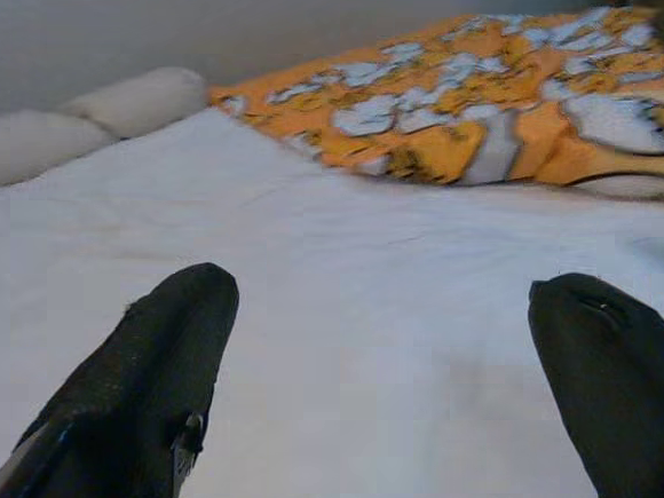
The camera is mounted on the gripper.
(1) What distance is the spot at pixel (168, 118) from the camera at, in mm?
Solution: Close to 1049 millimetres.
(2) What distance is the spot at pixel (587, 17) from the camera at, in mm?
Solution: Close to 1052 millimetres.
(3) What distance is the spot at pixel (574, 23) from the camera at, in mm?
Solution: Close to 1028 millimetres.
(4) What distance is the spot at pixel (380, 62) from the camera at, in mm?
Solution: Close to 1100 millimetres.
